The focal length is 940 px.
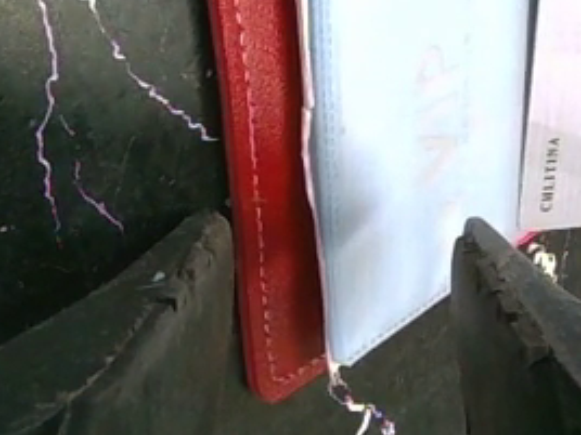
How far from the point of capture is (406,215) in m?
0.168

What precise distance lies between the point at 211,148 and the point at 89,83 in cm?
2.4

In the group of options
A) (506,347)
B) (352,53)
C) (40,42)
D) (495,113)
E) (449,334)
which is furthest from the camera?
(449,334)

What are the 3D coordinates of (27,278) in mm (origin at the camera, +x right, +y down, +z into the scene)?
(-36, 8, 133)

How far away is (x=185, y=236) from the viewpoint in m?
0.133

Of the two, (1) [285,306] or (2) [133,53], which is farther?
(1) [285,306]

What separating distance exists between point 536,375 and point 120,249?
7.5 centimetres

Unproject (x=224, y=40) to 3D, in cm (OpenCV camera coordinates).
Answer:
(-0.9, -2.6, 13.6)

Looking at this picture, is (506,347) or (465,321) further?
(465,321)

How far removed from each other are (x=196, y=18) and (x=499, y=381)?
0.069m

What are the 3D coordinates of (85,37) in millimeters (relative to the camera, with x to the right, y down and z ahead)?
(-27, -24, 126)

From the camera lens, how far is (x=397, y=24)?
0.149 meters

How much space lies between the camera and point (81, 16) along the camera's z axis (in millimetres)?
124

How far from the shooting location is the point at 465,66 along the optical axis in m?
0.165

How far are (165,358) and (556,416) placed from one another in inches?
1.70

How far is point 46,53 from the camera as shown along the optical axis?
12.3 centimetres

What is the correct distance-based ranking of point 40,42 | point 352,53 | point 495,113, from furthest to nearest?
point 495,113, point 352,53, point 40,42

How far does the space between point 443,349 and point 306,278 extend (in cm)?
5.8

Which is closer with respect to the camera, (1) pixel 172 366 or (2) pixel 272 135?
(1) pixel 172 366

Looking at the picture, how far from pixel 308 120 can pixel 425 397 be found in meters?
0.088

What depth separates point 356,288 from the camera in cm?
16.6

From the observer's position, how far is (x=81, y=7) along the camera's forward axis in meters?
0.124

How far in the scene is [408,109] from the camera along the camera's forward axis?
0.158 metres
